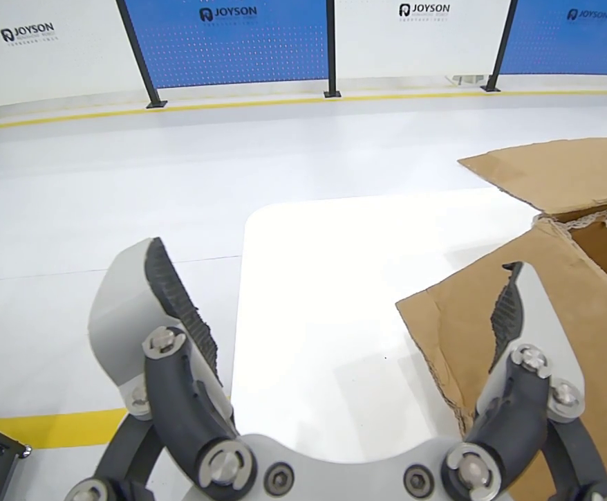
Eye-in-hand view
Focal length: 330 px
(1) Estimate the real-world distance between the spot at pixel (40, 29) and the spot at pixel (408, 102). I need it in cm. Answer in a sentence.
Solution: The distance is about 271cm.
(2) Estimate the real-world distance between the spot at pixel (0, 225) and the spot at pixel (70, 305). I need it in cm. Answer in a sentence.
Solution: The distance is about 80cm.
(3) Estimate the real-world distance between the spot at pixel (224, 190) and the spot at pixel (268, 103). I need it in cm. Answer in a sentence.
Solution: The distance is about 120cm.
(4) Going by depth from the camera, is the spot at pixel (70, 305) the nearer one relative to the spot at pixel (40, 29)? Yes or no?
Solution: Yes.
